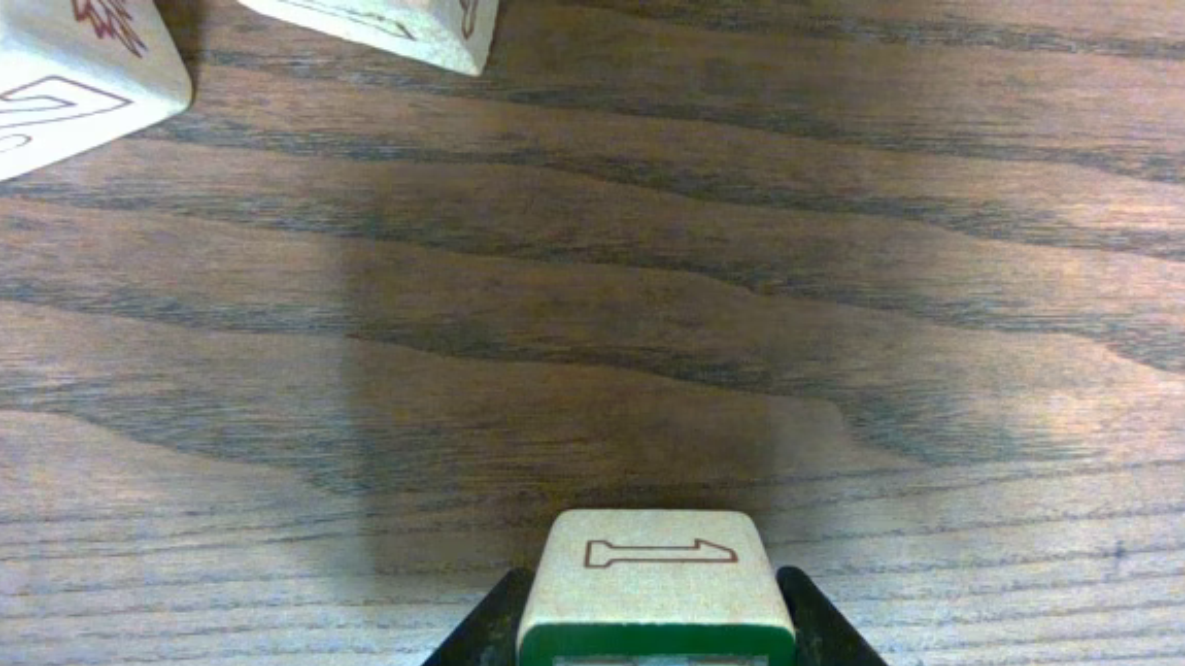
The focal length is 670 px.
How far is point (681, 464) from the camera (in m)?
0.101
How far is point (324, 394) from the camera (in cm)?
9.4
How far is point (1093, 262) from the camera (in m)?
0.102
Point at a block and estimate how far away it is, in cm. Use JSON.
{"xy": [654, 640], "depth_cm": 6.9}
